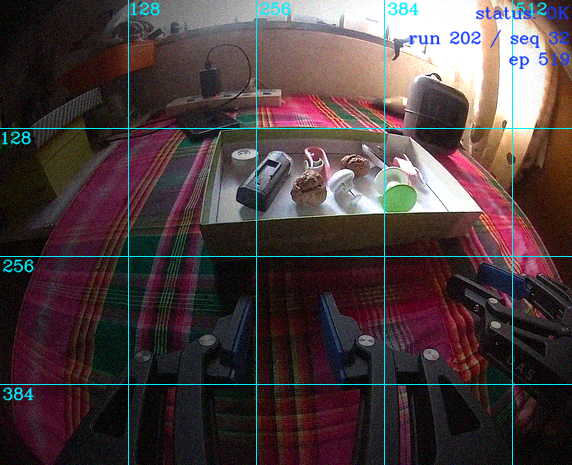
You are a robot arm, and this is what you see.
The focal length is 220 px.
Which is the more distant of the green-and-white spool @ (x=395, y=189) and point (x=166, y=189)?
point (x=166, y=189)
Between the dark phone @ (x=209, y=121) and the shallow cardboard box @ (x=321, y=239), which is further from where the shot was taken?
the dark phone
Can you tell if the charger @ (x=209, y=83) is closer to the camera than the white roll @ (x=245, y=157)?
no
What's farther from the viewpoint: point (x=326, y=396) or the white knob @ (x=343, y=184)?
the white knob @ (x=343, y=184)
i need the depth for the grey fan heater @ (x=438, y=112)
24.7 centimetres
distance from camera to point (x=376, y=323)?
12.1 centimetres
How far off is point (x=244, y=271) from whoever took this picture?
14.2 centimetres
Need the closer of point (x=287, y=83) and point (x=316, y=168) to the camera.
point (x=316, y=168)
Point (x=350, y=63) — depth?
43.5 centimetres
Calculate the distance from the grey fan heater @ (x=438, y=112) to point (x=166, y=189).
40.3 centimetres
